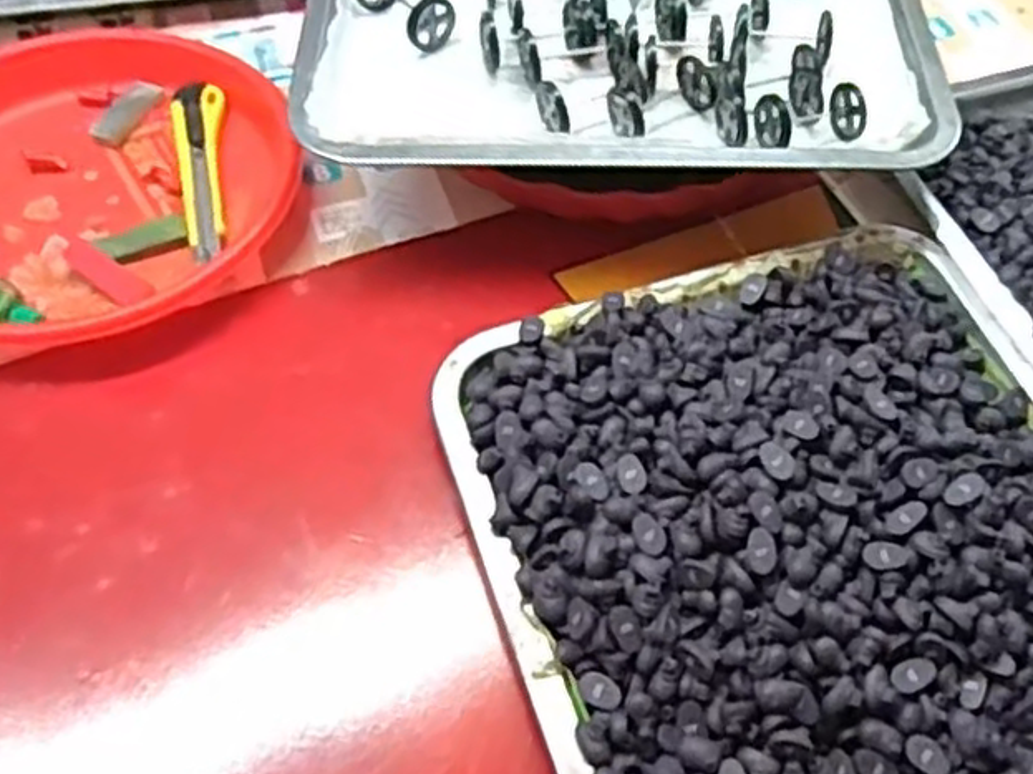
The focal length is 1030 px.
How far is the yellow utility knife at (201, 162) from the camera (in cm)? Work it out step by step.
Edges: (197, 83), (197, 262)
Real size parallel to the image plane ≈ 8.8 cm
Apparent size = 262 − 83 = 179 px
Depth = focal length × real size / apparent size = 1030 × 8.8 / 179 = 50.6 cm
